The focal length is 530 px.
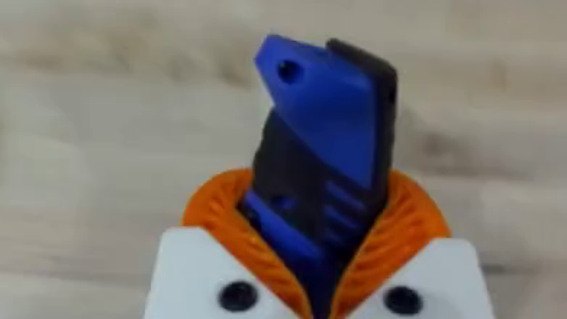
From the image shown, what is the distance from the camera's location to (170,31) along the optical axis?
0.364 metres

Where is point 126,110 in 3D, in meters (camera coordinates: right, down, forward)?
(-0.105, -0.033, 0.363)

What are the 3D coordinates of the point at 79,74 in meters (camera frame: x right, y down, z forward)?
(-0.138, -0.057, 0.365)

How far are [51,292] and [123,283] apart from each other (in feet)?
0.158

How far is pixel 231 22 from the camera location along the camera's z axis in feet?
1.190

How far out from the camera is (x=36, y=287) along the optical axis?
359 millimetres

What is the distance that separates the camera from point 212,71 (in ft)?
1.188

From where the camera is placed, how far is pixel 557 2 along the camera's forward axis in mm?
355

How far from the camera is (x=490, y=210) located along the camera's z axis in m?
0.352

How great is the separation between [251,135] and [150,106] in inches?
2.81

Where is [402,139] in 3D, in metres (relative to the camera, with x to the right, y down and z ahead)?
(0.081, -0.013, 0.356)

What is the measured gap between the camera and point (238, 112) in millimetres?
361

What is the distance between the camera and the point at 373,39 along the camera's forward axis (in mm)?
359

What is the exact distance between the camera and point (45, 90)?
366 mm

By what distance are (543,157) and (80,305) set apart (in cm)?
32.5

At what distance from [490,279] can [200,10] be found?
26.6cm

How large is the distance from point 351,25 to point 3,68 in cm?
23.7

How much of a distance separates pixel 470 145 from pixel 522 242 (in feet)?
0.243
